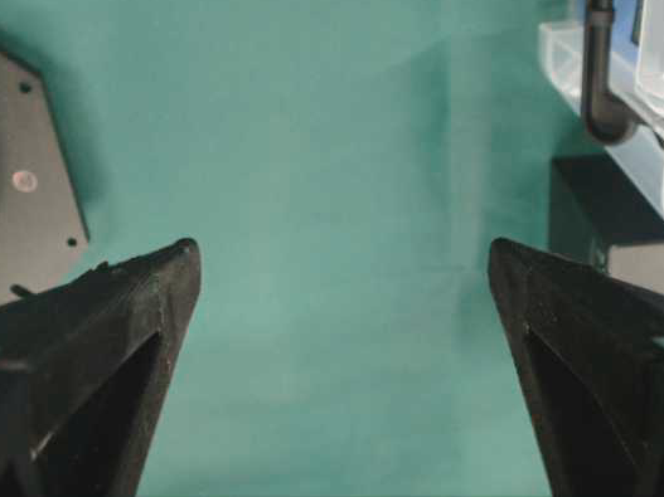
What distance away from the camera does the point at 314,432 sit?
491 millimetres

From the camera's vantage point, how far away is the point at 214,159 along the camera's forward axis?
0.393 m

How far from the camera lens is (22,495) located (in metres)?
0.094

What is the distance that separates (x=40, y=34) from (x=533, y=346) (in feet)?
0.963

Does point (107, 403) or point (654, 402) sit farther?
point (107, 403)

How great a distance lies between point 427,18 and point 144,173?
0.155 m

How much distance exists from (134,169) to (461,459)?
0.276 m

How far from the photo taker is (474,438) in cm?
50.2

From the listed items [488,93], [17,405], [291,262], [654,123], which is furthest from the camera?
[291,262]

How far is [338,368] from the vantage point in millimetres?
466

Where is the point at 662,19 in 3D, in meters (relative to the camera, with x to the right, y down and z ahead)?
(0.091, -0.064, 0.219)

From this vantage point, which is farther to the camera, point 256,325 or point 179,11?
point 256,325

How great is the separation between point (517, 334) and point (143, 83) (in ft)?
0.888

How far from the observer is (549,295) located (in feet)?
0.418

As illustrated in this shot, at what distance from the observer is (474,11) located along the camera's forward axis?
36.6cm

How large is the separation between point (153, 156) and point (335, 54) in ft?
0.333

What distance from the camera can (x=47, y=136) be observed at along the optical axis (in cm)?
36.2

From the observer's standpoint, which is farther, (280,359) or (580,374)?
(280,359)

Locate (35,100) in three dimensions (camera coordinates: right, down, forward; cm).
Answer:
(-13.1, -6.6, 35.2)

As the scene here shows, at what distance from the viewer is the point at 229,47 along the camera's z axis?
36.5 cm

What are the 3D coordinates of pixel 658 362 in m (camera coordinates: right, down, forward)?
(0.039, 0.014, 0.095)

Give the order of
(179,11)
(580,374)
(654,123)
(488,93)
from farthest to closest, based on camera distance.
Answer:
(488,93) > (179,11) > (654,123) > (580,374)

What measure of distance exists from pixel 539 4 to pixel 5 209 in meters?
0.270
